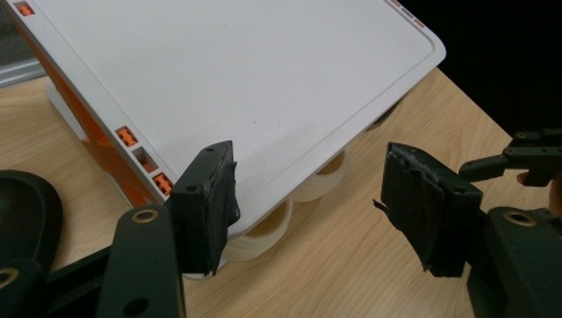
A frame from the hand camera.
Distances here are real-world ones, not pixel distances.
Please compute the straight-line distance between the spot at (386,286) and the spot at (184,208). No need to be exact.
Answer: 30 cm
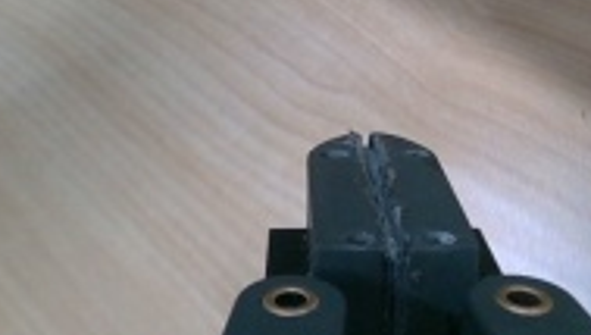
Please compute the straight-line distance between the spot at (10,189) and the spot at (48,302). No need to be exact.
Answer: 5 cm
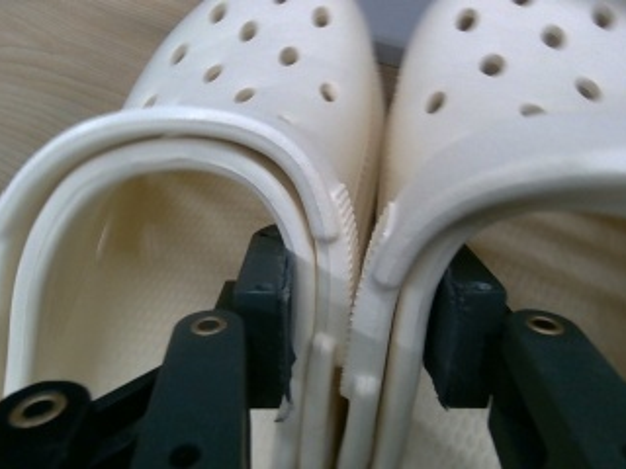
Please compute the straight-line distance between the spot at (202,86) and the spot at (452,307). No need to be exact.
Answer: 9 cm
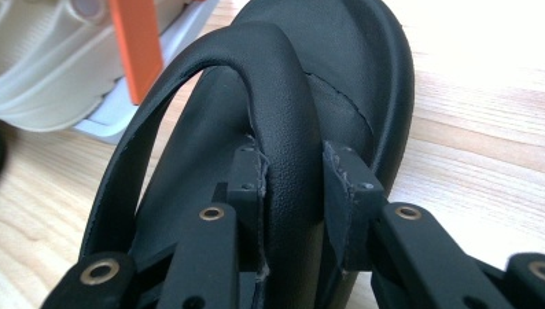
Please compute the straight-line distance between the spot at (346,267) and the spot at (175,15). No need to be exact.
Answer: 25 cm
